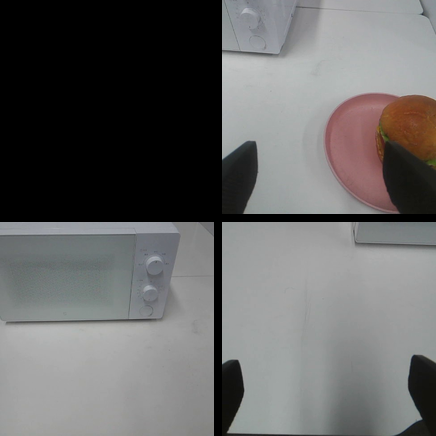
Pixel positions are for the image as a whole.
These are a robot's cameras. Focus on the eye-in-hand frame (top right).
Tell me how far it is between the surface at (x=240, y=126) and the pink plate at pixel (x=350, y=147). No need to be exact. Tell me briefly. Around 202 mm, point to point.
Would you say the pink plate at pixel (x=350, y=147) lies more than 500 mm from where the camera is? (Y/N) N.
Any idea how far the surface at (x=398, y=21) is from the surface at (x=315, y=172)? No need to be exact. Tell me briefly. Roughly 512 mm in a straight line.
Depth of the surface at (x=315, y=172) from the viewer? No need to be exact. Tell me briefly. Approximately 357 mm.
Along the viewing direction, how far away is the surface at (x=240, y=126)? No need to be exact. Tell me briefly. The camera is 402 mm from the surface at (x=240, y=126).
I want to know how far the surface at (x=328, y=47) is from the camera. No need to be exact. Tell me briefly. 558 mm from the camera.
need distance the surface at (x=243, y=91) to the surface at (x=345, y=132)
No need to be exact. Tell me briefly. I get 227 mm.
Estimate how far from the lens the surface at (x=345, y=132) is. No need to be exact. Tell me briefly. Maybe 399 mm.
